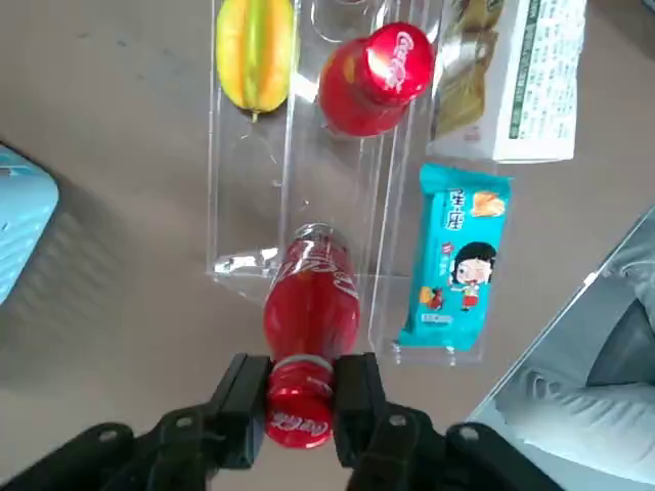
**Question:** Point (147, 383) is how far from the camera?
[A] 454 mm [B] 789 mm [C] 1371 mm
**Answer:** A

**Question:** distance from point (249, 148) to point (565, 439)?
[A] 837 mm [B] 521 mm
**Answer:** A

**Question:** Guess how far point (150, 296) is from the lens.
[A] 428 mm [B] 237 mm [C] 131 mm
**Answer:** A

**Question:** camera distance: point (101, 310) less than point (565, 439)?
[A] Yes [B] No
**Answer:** A

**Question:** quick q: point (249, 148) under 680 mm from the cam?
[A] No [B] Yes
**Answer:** B

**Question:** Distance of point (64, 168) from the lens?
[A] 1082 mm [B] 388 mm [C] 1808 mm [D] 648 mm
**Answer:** B

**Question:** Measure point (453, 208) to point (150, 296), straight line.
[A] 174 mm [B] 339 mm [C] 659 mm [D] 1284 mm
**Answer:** B

